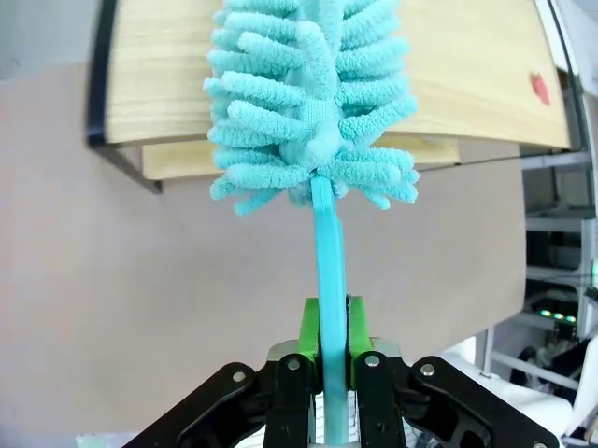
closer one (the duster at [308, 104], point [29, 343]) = The duster at [308, 104].
